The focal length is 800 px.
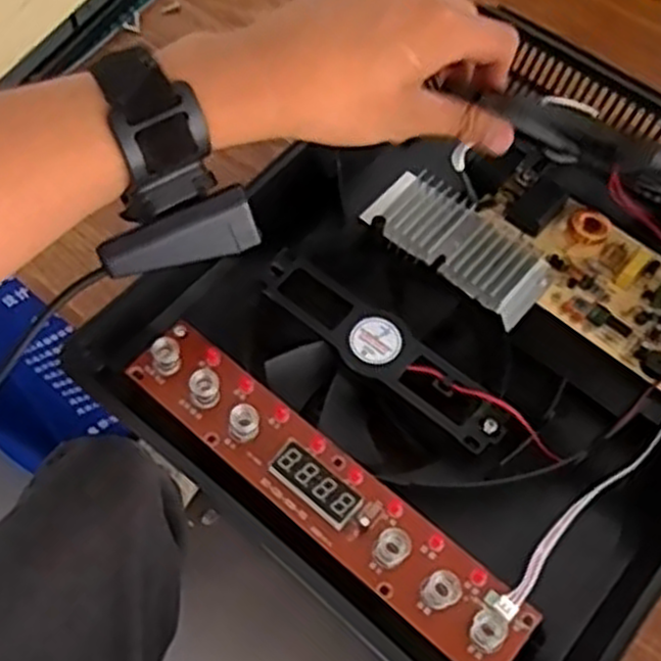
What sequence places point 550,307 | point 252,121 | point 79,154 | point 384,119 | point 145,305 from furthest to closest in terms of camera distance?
point 550,307 → point 145,305 → point 384,119 → point 252,121 → point 79,154

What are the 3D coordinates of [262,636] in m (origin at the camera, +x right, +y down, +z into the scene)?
(-0.090, 0.394, 1.018)

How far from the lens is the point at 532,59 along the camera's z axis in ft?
1.515

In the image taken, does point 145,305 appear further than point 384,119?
Yes

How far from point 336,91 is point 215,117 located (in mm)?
56

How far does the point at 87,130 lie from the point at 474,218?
0.235 m

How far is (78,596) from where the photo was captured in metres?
0.560

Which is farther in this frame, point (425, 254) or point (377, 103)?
point (425, 254)

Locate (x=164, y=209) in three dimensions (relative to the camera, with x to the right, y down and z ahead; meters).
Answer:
(-0.071, -0.051, 0.337)

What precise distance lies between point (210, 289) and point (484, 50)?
0.178 metres

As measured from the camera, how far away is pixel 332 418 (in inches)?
15.40

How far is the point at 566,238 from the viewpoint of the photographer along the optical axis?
469mm

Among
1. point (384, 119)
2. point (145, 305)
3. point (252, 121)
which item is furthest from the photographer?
point (145, 305)

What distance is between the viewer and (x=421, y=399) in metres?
0.392

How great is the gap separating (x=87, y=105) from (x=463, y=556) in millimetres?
241

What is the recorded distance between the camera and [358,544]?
348 mm

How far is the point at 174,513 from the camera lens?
0.754 m

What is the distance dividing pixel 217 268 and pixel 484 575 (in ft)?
0.671

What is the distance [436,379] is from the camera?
39.6cm

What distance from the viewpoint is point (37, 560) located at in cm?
56.6

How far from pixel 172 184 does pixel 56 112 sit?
6.0cm

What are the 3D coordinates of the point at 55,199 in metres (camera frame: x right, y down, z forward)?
(-0.106, -0.050, 0.299)

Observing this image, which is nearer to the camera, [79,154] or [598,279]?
[79,154]
